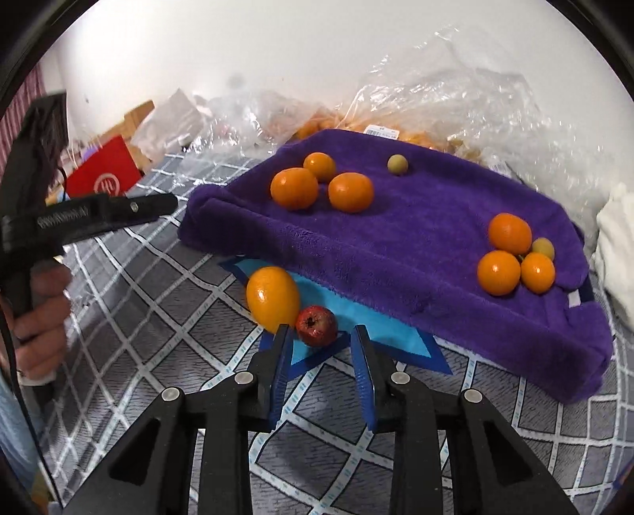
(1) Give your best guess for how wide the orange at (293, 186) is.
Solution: The orange at (293, 186): about 0.042 meters.
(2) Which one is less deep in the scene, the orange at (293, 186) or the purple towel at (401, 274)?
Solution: The purple towel, I think.
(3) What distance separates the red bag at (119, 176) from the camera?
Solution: Depth: 0.494 meters.
